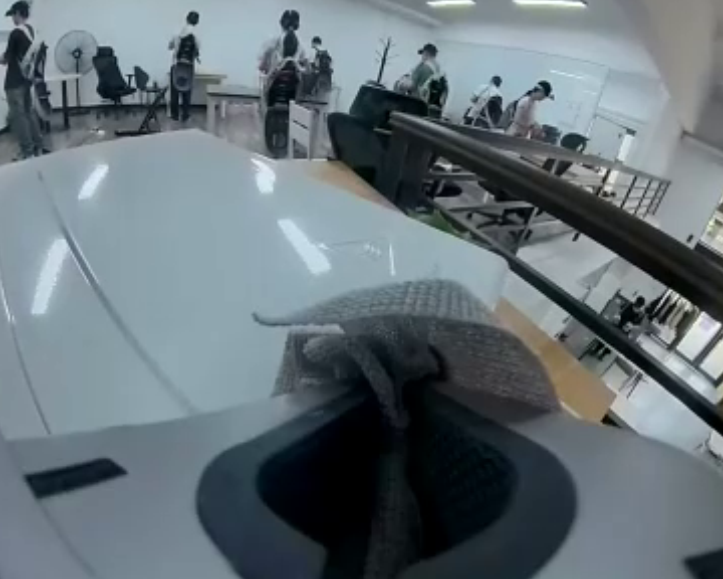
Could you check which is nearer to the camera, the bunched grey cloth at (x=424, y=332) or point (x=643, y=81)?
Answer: The bunched grey cloth at (x=424, y=332) is closer.
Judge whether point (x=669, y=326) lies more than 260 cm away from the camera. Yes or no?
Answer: Yes.
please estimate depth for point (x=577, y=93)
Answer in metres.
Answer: Depth: 3.437 m.
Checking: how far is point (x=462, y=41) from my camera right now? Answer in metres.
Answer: Approximately 4.375 m.
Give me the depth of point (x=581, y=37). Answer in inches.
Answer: About 115.5 in from the camera.
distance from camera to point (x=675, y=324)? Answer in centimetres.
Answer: I'd estimate 508.8 cm.
